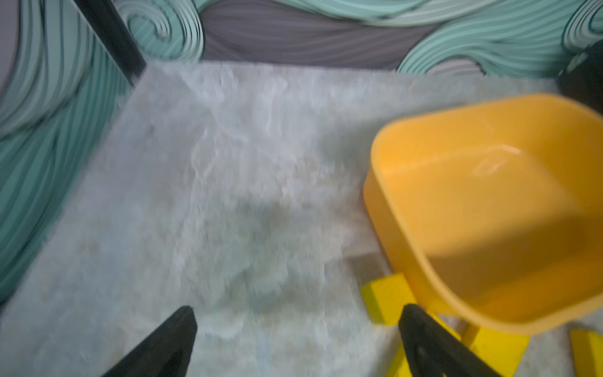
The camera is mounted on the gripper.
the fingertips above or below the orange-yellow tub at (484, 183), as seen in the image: below
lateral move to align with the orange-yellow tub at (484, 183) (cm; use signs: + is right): 20.6
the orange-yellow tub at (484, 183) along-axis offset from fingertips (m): 0.149
